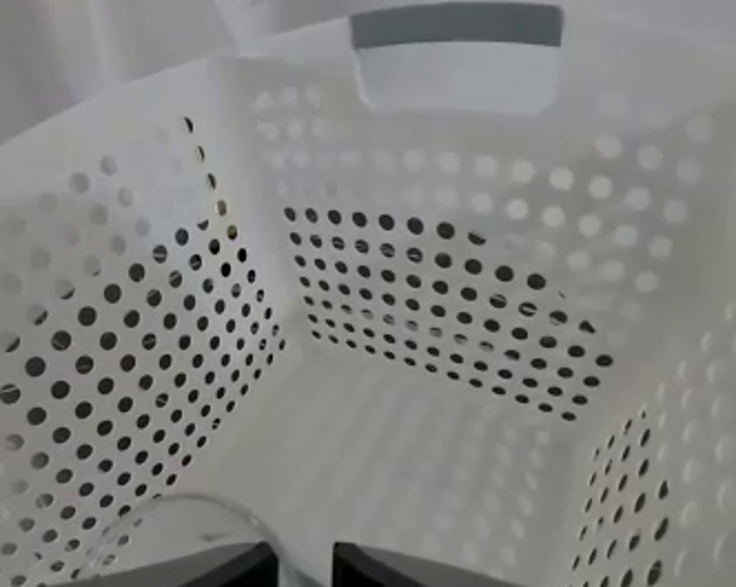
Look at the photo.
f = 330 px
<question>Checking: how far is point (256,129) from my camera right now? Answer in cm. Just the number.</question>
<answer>17.8</answer>
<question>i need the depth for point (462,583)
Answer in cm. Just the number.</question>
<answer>6.0</answer>
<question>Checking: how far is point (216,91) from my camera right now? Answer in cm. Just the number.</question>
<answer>16.1</answer>
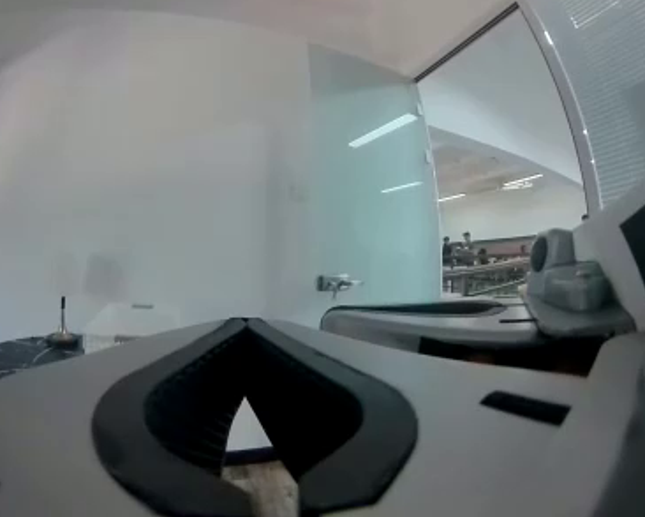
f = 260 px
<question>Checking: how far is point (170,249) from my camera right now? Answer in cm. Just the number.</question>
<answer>104.7</answer>
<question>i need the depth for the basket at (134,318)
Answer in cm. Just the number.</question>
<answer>80.4</answer>
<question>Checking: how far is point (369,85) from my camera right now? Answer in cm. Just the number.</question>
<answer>140.3</answer>
